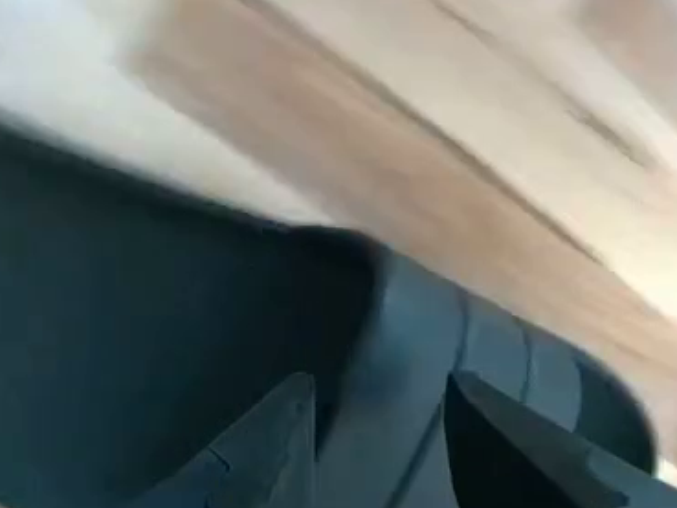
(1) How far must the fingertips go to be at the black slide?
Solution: 0.106 m.
